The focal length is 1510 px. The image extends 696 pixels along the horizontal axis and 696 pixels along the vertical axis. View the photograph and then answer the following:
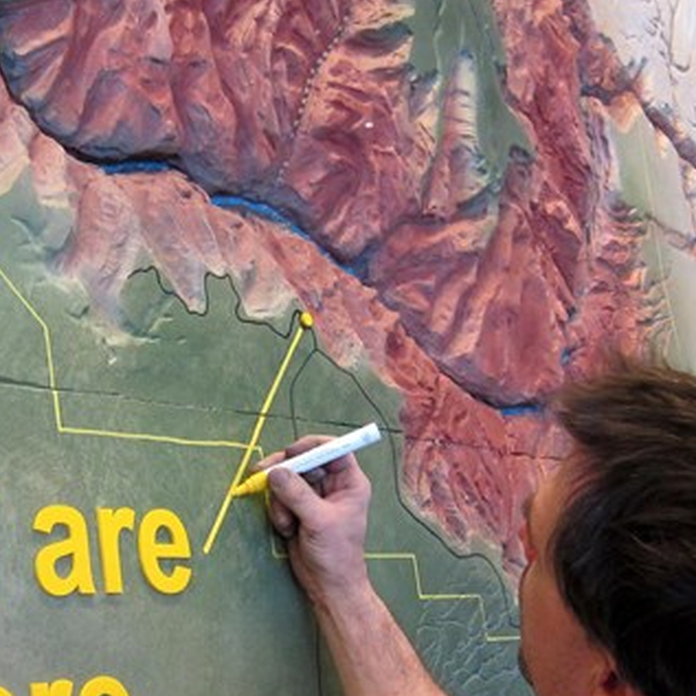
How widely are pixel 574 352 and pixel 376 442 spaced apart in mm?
477

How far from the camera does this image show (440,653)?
1.46 metres

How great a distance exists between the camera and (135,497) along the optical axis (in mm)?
1138

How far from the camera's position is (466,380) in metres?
1.62

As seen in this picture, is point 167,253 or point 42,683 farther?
point 167,253

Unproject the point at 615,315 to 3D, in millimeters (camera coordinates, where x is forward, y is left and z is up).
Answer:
(1946, -342, 41)

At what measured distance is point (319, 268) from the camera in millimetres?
1431

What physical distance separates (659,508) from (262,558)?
385mm

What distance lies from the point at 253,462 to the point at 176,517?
123 millimetres

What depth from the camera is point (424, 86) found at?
1.63m

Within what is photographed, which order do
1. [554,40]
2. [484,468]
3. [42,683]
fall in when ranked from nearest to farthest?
1. [42,683]
2. [484,468]
3. [554,40]

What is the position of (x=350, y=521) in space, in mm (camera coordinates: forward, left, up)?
(1298, -2, -149)

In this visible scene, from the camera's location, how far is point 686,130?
7.40ft

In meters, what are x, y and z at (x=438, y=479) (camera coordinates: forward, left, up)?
(1.53, -0.09, -0.13)

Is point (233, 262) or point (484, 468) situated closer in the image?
point (233, 262)

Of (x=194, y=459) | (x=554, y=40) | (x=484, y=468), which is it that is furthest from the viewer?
(x=554, y=40)

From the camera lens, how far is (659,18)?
7.37 ft

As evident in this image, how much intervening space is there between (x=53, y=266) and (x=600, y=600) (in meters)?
0.46

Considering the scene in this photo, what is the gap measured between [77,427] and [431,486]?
1.66 ft

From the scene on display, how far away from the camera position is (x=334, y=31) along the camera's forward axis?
1.50 m

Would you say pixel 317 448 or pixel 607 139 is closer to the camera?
pixel 317 448

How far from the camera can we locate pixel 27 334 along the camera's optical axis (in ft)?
3.56

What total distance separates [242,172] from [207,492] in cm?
30
